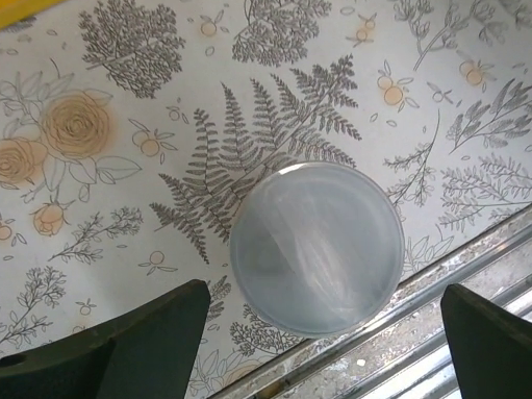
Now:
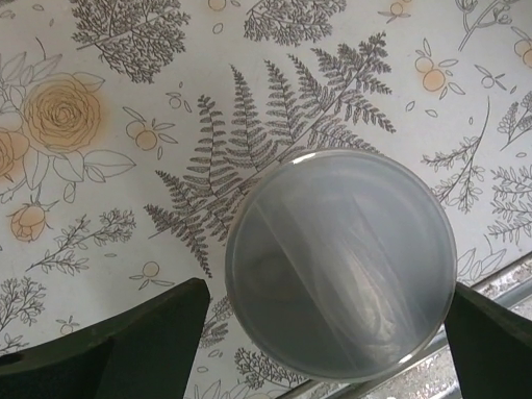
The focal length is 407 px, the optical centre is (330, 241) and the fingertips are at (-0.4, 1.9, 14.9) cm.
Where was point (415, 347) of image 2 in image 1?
[374, 310]
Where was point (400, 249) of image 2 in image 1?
[362, 238]
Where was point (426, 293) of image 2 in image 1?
[382, 270]
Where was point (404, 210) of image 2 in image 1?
[364, 209]
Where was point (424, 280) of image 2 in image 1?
[380, 261]
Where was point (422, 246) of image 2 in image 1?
[378, 236]
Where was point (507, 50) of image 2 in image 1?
[454, 70]
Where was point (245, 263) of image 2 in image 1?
[245, 250]
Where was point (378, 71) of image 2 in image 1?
[346, 88]
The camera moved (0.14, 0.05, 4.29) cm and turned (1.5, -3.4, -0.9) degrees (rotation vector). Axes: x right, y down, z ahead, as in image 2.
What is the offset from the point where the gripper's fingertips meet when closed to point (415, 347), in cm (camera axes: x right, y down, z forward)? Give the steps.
Match in image 1: (374, 310)
Lens distortion: small
Corrected for the turn = (374, 310) rotated by (-1.5, 3.4, 0.9) degrees = (398, 323)
Shift in y = 323 - 347 = -24 px
Pixels from centre = 323 - 241 = 82 px
Depth = (focal length × move down - pixels from centre × move ahead) / shift = (407 × 0.05 - 82 × 4.29) / (-24) = (20.35 - 351.78) / (-24) = -331.43 / (-24) = 13.8 cm
Right of the camera = (x - centre x) × depth / focal length = (415 - 330) × 13.8 / 407 = 2.9 cm
Down from the camera = (y - centre y) × depth / focal length = (347 - 241) × 13.8 / 407 = 3.6 cm
Offset = (right, down, depth) - fingertips = (2.9, 3.6, 13.8) - (-0.4, 1.9, 14.9) = (3.3, 1.7, -1.1) cm
Between the fingers? maybe
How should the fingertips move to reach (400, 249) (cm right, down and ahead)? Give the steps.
Match in image 1: (362, 238)
Lens distortion: small
Corrected for the turn = (362, 238) rotated by (-1.5, 3.4, 0.9) degrees = (386, 249)
Shift in x = 386 - 400 = -14 px
Pixels from centre = 386 - 330 = 56 px
Depth = (focal length × move right - pixels from centre × move ahead) / shift = (407 × 0.14 - 56 × 4.29) / (-14) = (56.98 - 240.24) / (-14) = -183.26 / (-14) = 13.1 cm
Right of the camera = (x - centre x) × depth / focal length = (400 - 330) × 13.1 / 407 = 2.3 cm
Down from the camera = (y - centre y) × depth / focal length = (249 - 241) × 13.1 / 407 = 0.3 cm
Offset = (right, down, depth) - fingertips = (2.3, 0.3, 13.1) - (-0.4, 1.9, 14.9) = (2.7, -1.6, -1.8) cm
Between the fingers? no
